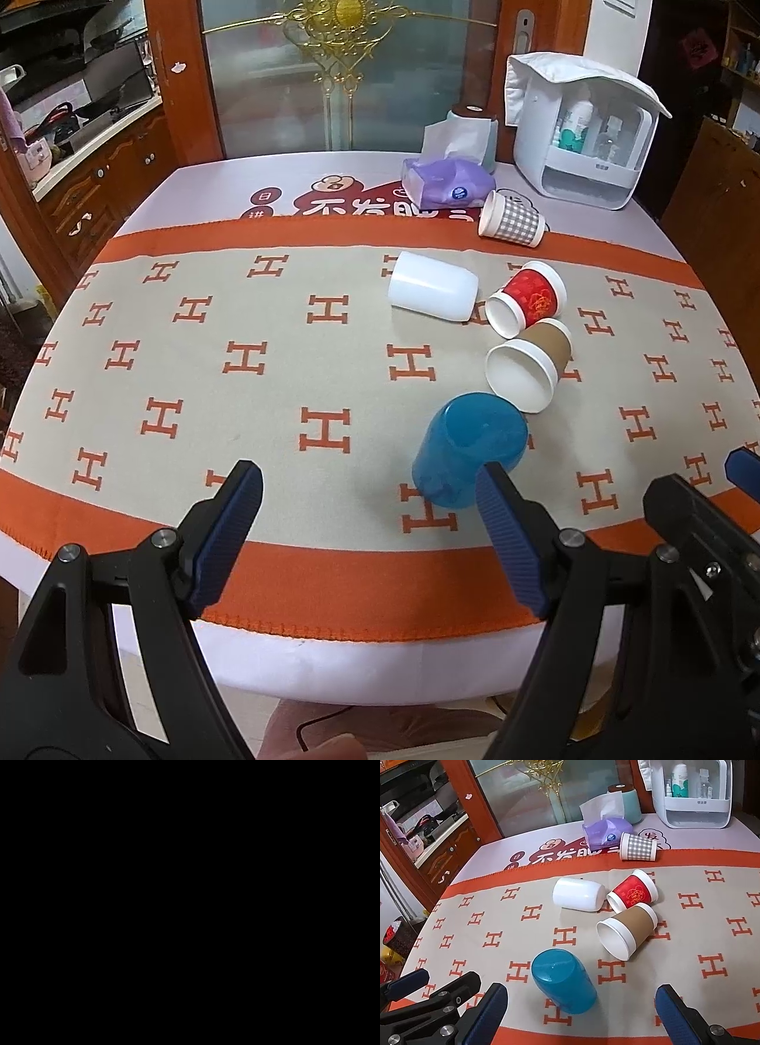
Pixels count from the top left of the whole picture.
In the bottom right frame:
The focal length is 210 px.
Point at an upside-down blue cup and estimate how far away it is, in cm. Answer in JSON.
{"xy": [564, 984], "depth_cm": 24.4}
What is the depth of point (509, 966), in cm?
40.6
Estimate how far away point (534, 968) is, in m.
0.259
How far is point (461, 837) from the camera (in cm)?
160.7
